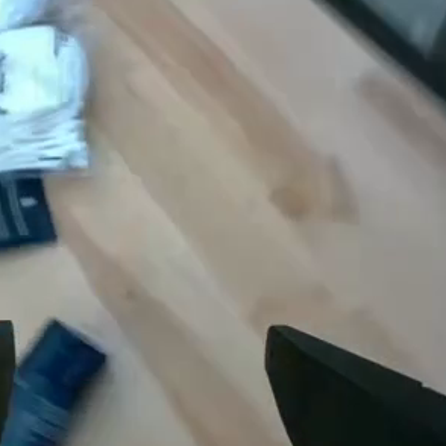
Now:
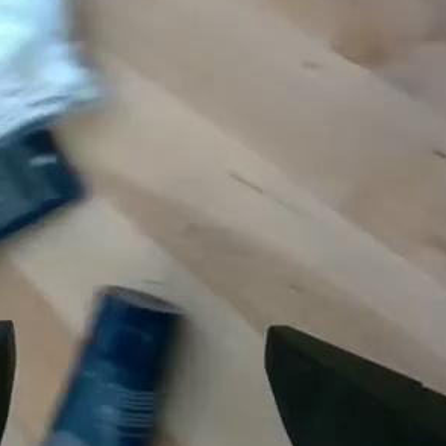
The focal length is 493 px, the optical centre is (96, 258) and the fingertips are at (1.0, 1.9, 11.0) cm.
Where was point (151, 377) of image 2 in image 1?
[70, 399]
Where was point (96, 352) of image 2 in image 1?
[33, 367]
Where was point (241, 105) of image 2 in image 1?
[194, 212]
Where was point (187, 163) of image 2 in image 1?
[141, 241]
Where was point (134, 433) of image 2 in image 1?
[44, 440]
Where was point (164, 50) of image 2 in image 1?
[148, 150]
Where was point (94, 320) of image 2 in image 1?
[37, 340]
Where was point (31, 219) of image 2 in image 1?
[5, 245]
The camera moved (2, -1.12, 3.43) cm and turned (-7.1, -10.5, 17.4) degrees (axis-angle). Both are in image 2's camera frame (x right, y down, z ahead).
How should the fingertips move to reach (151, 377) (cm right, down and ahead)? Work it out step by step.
In image 1: (70, 399)
Lens distortion: small
With the camera's turn undone = (70, 399) rotated by (7.1, 10.5, -17.4) degrees = (193, 325)
Disparity in y = 325 - 377 = -52 px
Pixels from centre = 325 - 258 = 67 px
Depth = (focal length * move down - pixels from centre * move ahead) / disparity = (493 * (-1.12) - 67 * 3.43) / (-52) = (-552.16 - 229.81) / (-52) = -781.97 / (-52) = 15.0 cm
Right of the camera = (x - centre x) * depth / focal length = (151 - 96) * 15.0 / 493 = 1.7 cm
Down from the camera = (y - centre y) * depth / focal length = (377 - 258) * 15.0 / 493 = 3.6 cm
Offset = (right, down, depth) - fingertips = (1.7, 3.6, 15.0) - (1.0, 1.9, 11.0) = (0.7, 1.7, 4.0) cm
Between the fingers? no
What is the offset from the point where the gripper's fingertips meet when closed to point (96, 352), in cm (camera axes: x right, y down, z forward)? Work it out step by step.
In image 1: (33, 367)
Lens distortion: small
With the camera's turn undone = (33, 367) rotated by (7.1, 10.5, -17.4) degrees = (148, 305)
Disparity in x = 148 - 96 = 52 px
Pixels from centre = 148 - 96 = 52 px
Depth = (focal length * move right - pixels from centre * move ahead) / disparity = (493 * 2 - 52 * 3.43) / 52 = (986 - 178.36) / 52 = 807.64 / 52 = 15.5 cm
Right of the camera = (x - centre x) * depth / focal length = (96 - 96) * 15.5 / 493 = 0.0 cm
Down from the camera = (y - centre y) * depth / focal length = (352 - 258) * 15.5 / 493 = 3.0 cm
Offset = (right, down, depth) - fingertips = (0.0, 3.0, 15.5) - (1.0, 1.9, 11.0) = (-1.0, 1.1, 4.5) cm
Between the fingers? no
